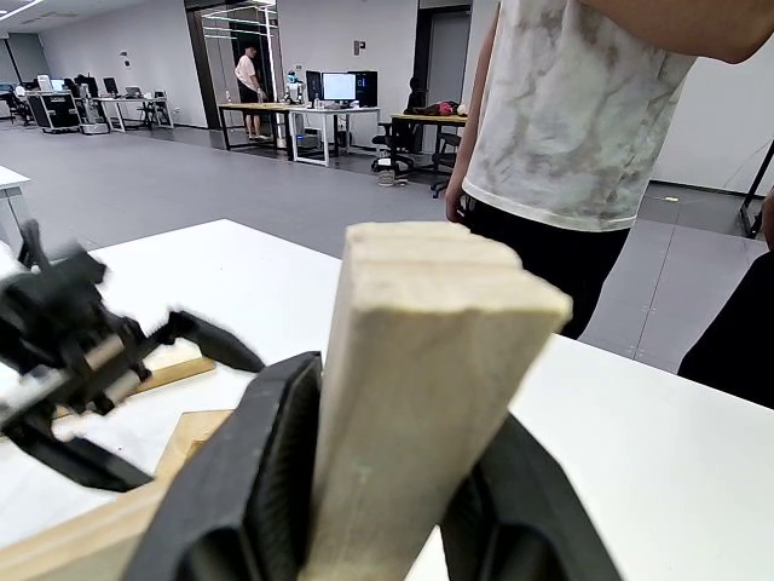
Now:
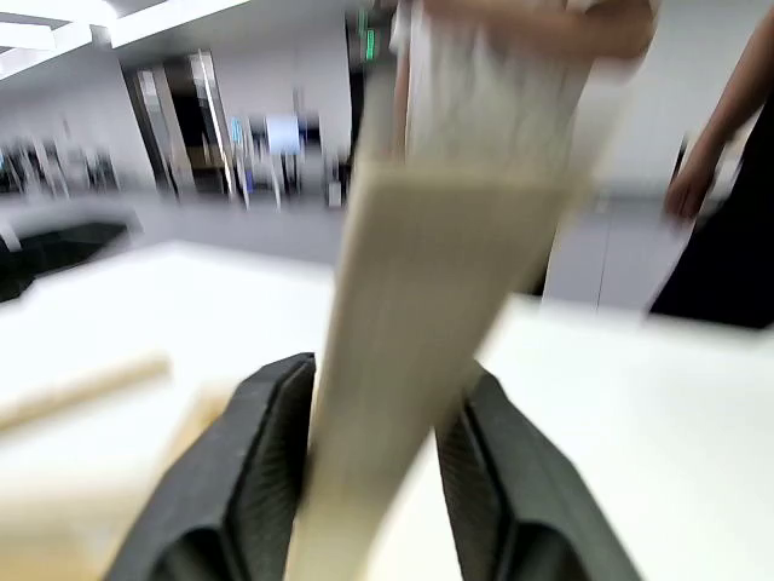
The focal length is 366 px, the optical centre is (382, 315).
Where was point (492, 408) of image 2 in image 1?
on the gripper
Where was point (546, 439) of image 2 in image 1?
on the gripper
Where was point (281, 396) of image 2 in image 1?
on the gripper
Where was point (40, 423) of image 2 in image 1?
hidden
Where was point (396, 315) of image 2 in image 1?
moved
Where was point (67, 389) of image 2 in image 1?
hidden
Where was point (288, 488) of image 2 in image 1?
on the gripper
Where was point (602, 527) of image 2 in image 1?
on the gripper
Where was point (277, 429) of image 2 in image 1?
on the gripper
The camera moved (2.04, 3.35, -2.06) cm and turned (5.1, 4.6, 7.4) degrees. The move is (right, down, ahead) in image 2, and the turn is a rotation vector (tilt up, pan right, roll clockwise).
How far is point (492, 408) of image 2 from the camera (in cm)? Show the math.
Match in image 1: it moves with the camera, so can't triangulate
Depth: about 6.8 cm
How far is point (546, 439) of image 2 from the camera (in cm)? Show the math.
Match in image 1: it moves with the camera, so can't triangulate
Depth: about 6.4 cm
